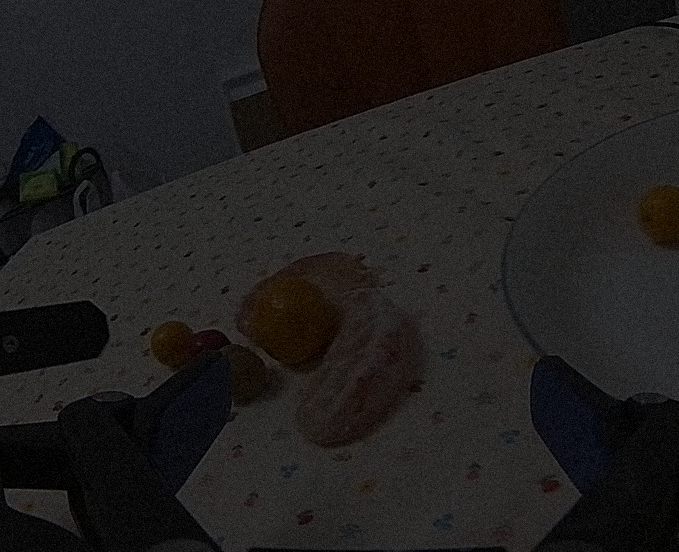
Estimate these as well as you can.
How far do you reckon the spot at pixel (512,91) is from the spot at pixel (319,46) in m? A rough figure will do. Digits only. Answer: 0.57
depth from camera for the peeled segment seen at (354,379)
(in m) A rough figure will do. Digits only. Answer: 0.26
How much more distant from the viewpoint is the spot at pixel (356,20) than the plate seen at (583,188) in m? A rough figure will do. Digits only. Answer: 0.71
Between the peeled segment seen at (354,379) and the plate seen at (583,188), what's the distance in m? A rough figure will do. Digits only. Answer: 0.13
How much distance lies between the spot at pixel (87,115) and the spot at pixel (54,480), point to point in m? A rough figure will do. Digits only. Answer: 2.15
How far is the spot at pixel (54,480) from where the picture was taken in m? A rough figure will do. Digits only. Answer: 0.09
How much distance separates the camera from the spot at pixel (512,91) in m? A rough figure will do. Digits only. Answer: 0.50
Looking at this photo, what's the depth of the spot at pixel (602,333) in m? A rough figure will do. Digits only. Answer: 0.24
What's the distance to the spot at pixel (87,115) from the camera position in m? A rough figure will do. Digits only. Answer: 2.02
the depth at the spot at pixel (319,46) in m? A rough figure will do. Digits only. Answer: 1.00
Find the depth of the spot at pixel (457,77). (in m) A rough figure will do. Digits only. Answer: 1.00
